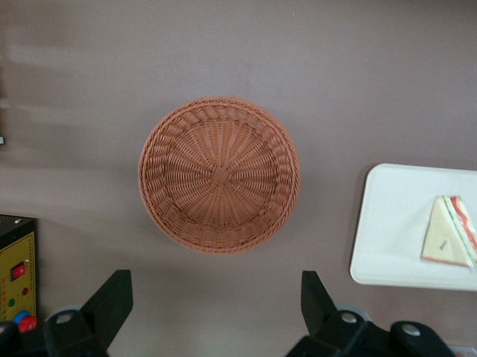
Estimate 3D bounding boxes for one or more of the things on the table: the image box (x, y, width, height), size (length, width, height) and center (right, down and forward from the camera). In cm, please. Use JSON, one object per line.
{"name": "brown wicker basket", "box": [139, 97, 161, 157], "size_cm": [28.4, 28.2, 6.0], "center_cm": [-3.5, -0.2, 55.1]}

